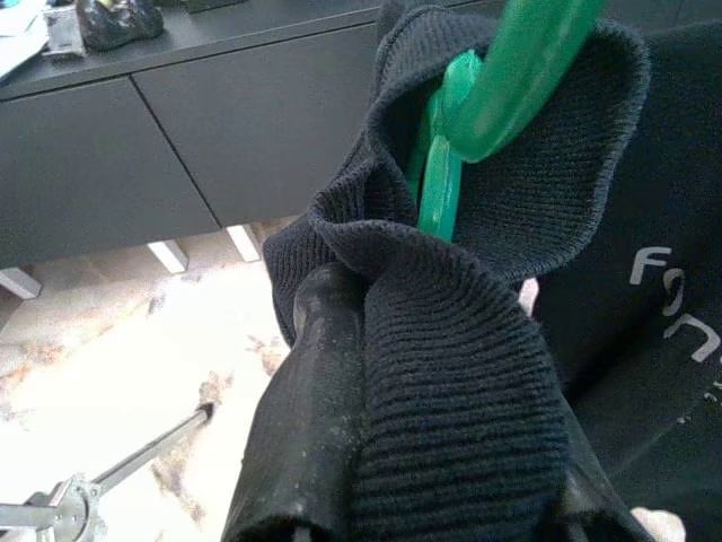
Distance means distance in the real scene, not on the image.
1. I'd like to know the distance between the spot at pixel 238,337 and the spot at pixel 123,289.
32.6 centimetres
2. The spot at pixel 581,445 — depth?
5.7 centimetres
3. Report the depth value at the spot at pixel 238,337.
88.5 centimetres
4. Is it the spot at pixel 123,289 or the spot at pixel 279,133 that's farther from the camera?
the spot at pixel 123,289
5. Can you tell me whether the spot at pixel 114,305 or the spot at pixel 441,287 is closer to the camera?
the spot at pixel 441,287
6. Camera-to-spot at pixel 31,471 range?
80.9 centimetres
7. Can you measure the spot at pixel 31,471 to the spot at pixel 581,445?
102.9 centimetres
